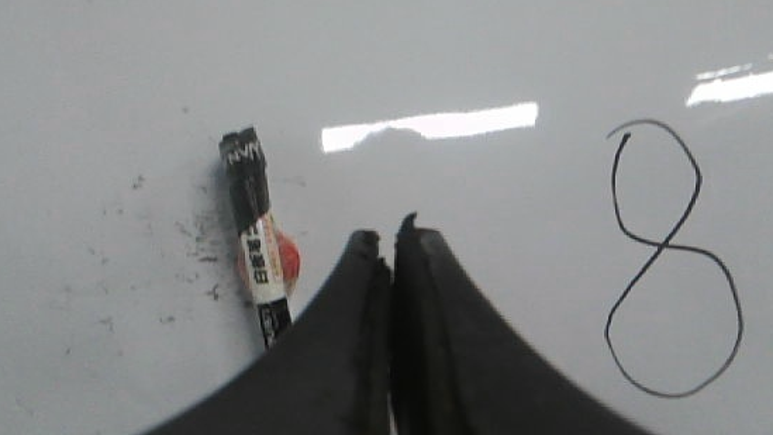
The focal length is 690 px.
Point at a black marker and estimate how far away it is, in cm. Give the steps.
Position in the image: (240, 147)
Edge pixels: (240, 241), (274, 233)
Apparent span = sqrt((274 - 240)**2 + (241 - 233)**2) = 35 px
Real span ~ 1.6 cm
Depth = focal length * real span / apparent span = 690 * 1.6 / 35 = 31.5 cm
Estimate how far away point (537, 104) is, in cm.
38.1
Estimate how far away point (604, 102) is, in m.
0.387
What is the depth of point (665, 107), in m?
0.392
